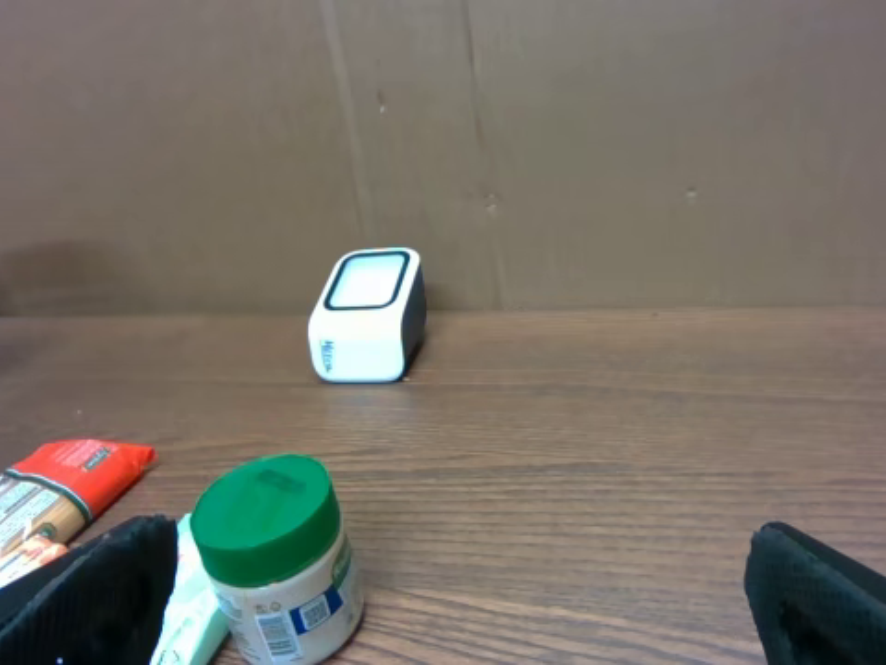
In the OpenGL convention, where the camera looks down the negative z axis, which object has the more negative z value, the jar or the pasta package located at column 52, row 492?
the pasta package
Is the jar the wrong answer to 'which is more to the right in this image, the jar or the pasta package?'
no
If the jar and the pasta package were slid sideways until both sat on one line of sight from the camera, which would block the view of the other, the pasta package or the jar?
the jar
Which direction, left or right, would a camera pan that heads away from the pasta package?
right
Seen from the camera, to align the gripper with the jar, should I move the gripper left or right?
left
